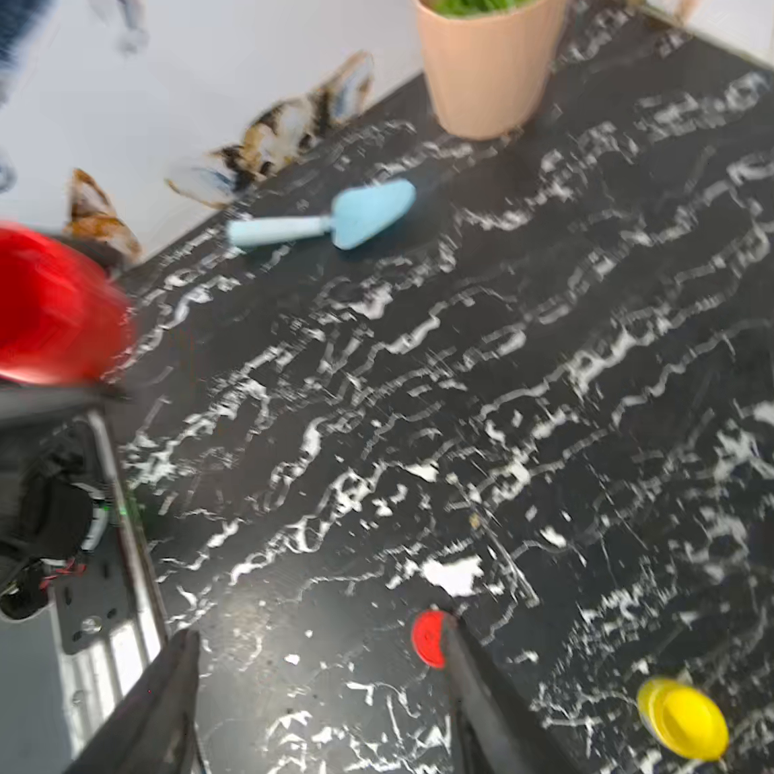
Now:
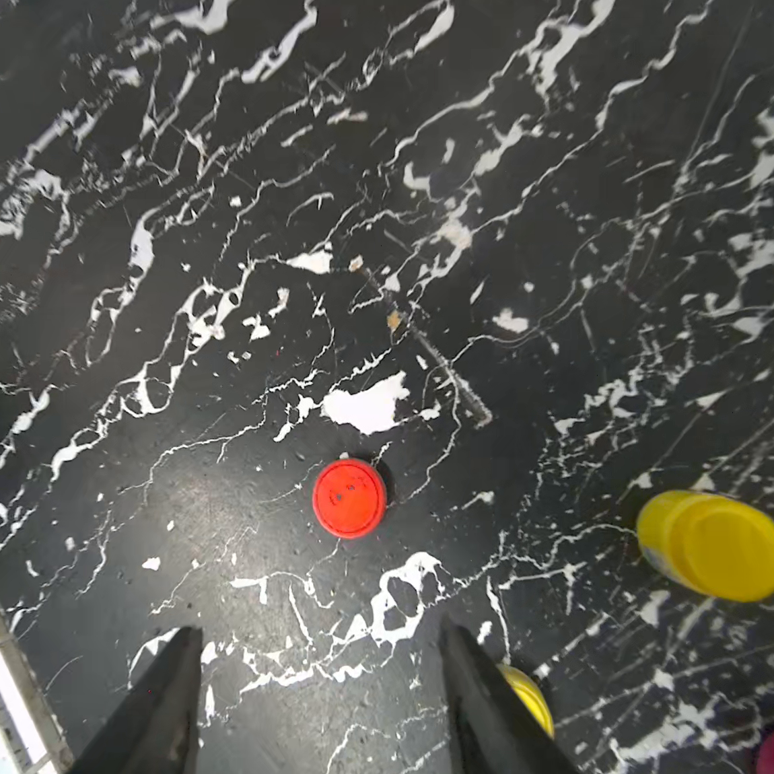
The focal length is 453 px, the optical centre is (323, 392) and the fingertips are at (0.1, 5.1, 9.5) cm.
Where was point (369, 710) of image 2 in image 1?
out of view
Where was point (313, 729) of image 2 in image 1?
out of view
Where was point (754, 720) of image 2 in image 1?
out of view
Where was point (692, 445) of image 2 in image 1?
[677, 648]
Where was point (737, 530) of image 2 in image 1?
[699, 711]
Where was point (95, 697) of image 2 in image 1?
[238, 753]
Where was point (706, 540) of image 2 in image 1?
[676, 714]
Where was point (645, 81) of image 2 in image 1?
[646, 402]
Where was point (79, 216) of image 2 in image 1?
[274, 413]
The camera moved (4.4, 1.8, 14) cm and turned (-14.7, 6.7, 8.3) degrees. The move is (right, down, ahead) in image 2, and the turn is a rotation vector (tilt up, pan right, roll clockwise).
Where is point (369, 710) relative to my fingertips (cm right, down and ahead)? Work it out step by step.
In image 1: out of view, so can't triangulate
Estimated depth ≈ 20.1 cm
Right of the camera ≈ 2.1 cm
Down from the camera ≈ 13.2 cm
From the fingertips = (right, down, depth) - fingertips = (2.1, 13.2, 20.1) - (0.1, 5.1, 9.5) = (2.0, 8.1, 10.6) cm
Would closing now pinch that exact spot? no
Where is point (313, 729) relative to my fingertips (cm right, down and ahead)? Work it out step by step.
In image 1: out of view, so can't triangulate
Estimated depth ≈ 20.5 cm
Right of the camera ≈ -0.4 cm
Down from the camera ≈ 14.2 cm
From the fingertips = (right, down, depth) - fingertips = (-0.4, 14.2, 20.5) - (0.1, 5.1, 9.5) = (-0.5, 9.1, 11.0) cm
Would closing now pinch that exact spot? no
